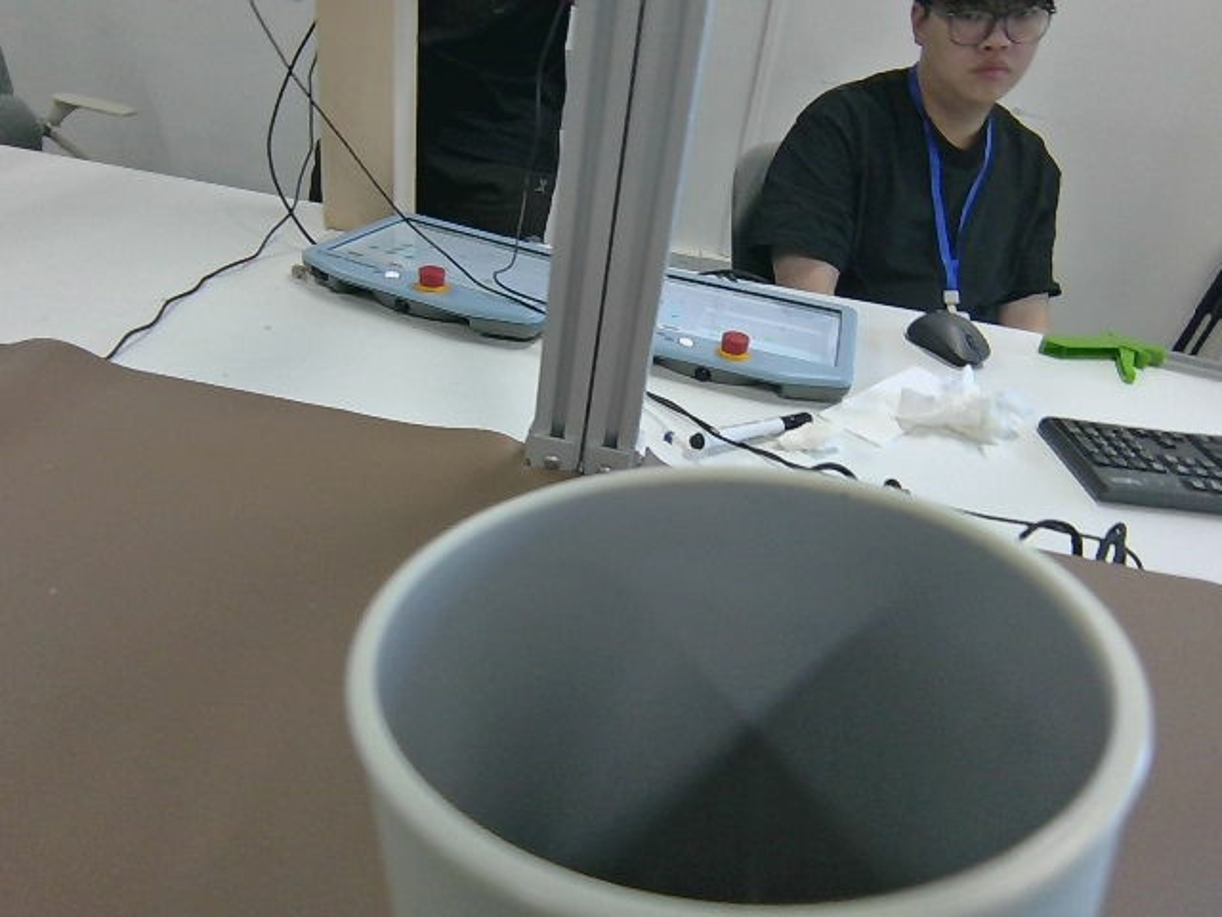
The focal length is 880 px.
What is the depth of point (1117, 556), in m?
0.600
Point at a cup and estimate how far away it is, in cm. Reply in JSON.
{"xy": [663, 692], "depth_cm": 14.5}
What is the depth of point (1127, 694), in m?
0.097
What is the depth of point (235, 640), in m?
0.394
